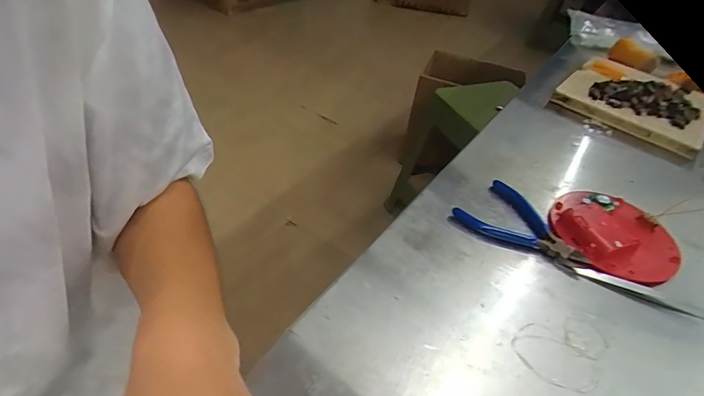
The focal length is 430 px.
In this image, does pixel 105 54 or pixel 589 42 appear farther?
pixel 589 42

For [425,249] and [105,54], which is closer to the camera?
[105,54]

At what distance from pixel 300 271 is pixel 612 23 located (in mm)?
982

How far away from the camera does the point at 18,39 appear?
18.1 centimetres

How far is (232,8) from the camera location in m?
2.291

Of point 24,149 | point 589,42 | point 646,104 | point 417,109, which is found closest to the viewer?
point 24,149

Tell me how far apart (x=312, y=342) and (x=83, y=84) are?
1.983 feet

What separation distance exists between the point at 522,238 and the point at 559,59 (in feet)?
1.536

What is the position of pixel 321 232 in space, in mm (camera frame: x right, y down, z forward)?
(-94, 106, 1303)

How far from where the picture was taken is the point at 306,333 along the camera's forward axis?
0.726 meters

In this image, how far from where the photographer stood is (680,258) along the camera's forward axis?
41.1cm

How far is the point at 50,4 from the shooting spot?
187 millimetres

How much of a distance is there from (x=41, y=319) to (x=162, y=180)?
111 millimetres

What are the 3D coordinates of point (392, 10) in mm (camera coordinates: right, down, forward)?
(248, -1148, 2639)

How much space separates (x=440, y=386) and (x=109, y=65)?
576mm

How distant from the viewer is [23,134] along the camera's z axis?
19.8 cm

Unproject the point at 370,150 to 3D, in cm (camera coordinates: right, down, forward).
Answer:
(7.1, -18.2, 164.2)

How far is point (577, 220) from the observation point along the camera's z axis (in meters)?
0.414

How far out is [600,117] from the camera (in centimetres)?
59.4

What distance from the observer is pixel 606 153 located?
580 mm

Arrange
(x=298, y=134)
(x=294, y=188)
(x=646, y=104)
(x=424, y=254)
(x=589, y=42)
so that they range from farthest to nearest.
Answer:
(x=298, y=134)
(x=294, y=188)
(x=589, y=42)
(x=646, y=104)
(x=424, y=254)

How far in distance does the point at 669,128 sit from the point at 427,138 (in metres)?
0.678
